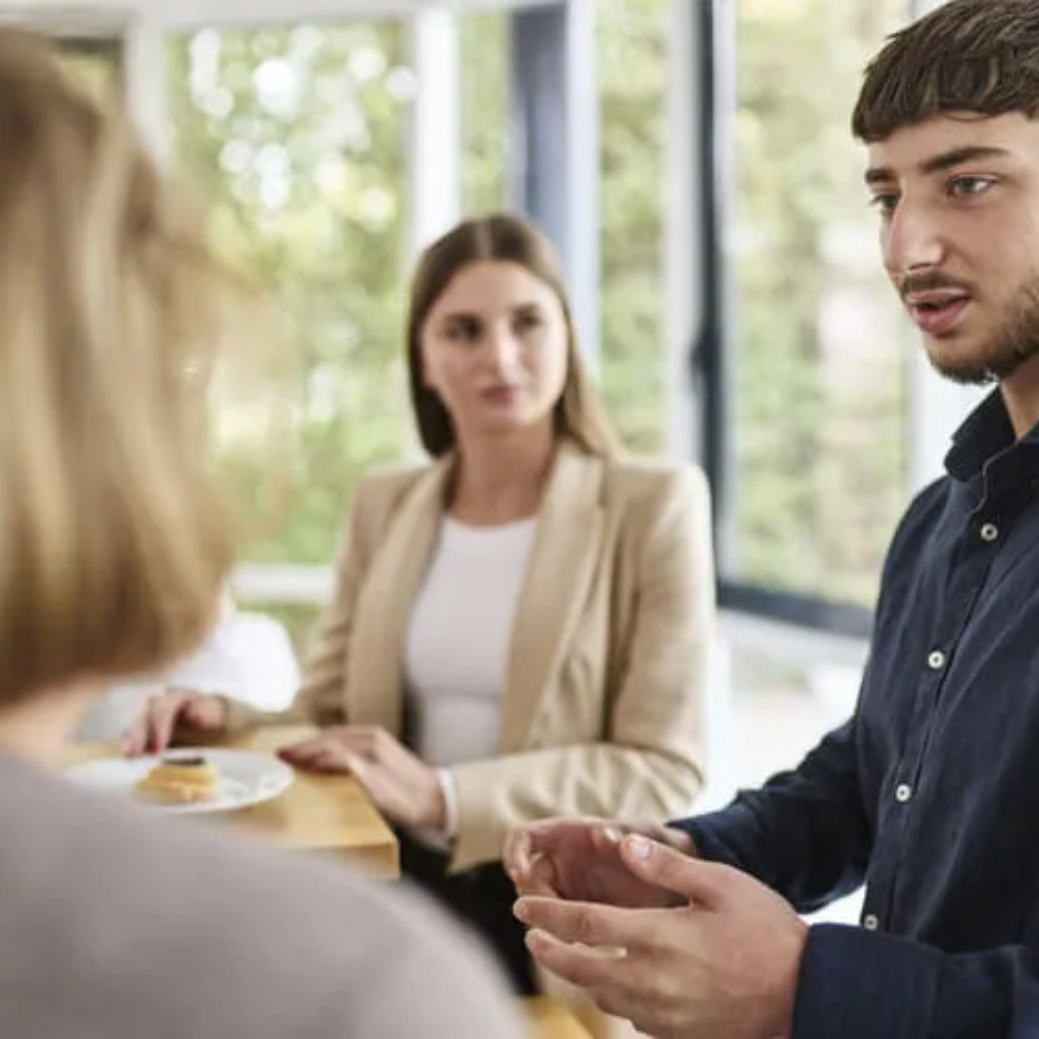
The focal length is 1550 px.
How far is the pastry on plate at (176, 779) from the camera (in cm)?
173.3
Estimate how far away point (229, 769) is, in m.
1.85
